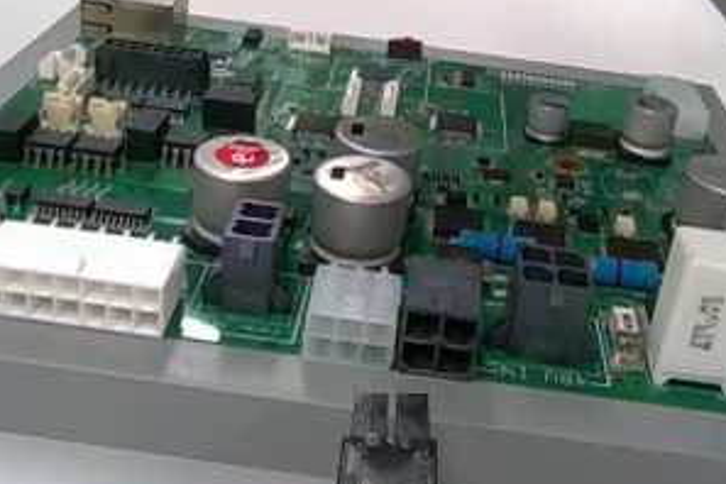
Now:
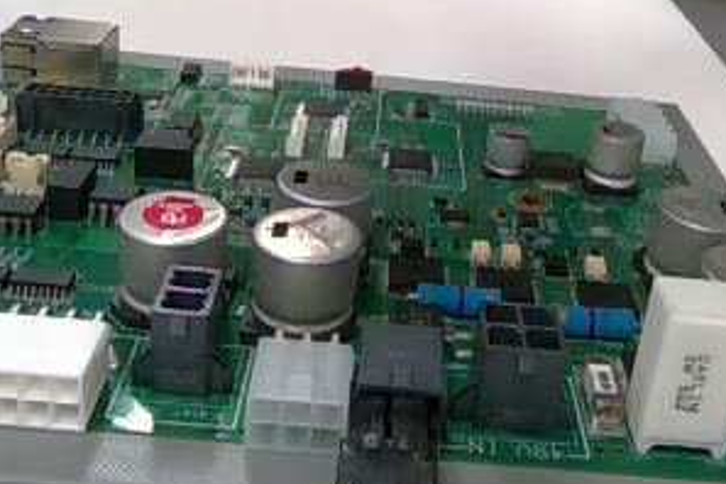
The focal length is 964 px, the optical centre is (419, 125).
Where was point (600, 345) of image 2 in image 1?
[625, 293]
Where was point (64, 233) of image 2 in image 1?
[140, 172]
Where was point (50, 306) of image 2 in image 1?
[131, 231]
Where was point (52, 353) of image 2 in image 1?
[136, 267]
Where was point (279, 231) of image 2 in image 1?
[337, 174]
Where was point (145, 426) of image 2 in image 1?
[214, 337]
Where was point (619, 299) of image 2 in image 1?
[645, 253]
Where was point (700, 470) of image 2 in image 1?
[710, 403]
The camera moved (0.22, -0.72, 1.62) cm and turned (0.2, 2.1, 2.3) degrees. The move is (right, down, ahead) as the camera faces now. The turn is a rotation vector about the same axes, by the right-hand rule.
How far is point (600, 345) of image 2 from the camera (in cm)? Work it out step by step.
Same point in image 1: (625, 293)
Lens distortion: small
Corrected for the turn = (625, 293) rotated by (-0.2, -2.1, -2.3) degrees = (595, 288)
Parallax in y = 288 − 345 = -57 px
Pixels from centre = 288 − 125 = 163 px
Depth = (focal length × move down − pixels from centre × move ahead) / parallax = (964 × (-0.72) − 163 × 1.62) / (-57) = (-694.08 − 264.06) / (-57) = -958.14 / (-57) = 16.8 cm
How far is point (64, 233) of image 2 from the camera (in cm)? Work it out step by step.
Same point in image 1: (140, 172)
Lens distortion: small
Corrected for the turn = (140, 172) rotated by (-0.2, -2.1, -2.3) degrees = (103, 188)
Parallax in y = 188 − 233 = -45 px
Pixels from centre = 188 − 125 = 63 px
Depth = (focal length × move down − pixels from centre × move ahead) / parallax = (964 × (-0.72) − 63 × 1.62) / (-45) = (-694.08 − 102.06) / (-45) = -796.14 / (-45) = 17.7 cm
